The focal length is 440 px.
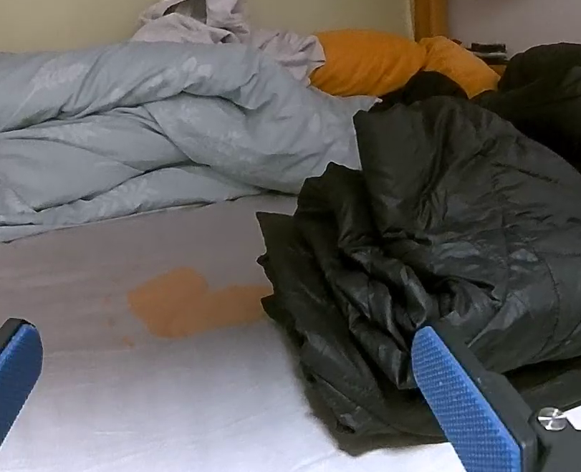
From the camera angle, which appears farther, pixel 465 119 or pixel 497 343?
pixel 465 119

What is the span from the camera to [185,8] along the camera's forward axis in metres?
0.762

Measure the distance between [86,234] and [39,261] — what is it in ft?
0.261

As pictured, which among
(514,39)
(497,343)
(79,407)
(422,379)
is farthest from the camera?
(514,39)

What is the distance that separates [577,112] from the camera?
352mm

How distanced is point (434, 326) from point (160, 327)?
258mm

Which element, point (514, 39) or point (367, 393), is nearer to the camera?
point (367, 393)

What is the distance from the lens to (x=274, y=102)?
615mm

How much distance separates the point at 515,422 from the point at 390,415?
0.128 meters

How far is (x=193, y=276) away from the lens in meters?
0.414

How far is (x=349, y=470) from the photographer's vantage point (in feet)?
0.668

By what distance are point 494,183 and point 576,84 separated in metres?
0.223

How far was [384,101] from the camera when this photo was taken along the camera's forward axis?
0.886m

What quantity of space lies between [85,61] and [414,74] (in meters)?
0.681

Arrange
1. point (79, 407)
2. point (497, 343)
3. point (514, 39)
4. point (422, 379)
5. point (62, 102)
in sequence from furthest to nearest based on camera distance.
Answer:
point (514, 39) > point (62, 102) > point (79, 407) > point (497, 343) > point (422, 379)

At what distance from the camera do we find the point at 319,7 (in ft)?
3.294

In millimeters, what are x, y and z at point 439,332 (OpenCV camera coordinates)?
(40, 26, 110)

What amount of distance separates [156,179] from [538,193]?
49.3 centimetres

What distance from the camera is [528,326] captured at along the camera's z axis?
0.577 ft

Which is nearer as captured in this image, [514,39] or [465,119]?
[465,119]

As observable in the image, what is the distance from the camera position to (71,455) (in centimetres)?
18.9

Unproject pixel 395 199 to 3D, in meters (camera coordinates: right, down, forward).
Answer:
(0.059, -0.019, 0.239)

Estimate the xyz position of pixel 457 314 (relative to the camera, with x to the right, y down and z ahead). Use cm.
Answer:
(7.1, 3.3, 17.4)
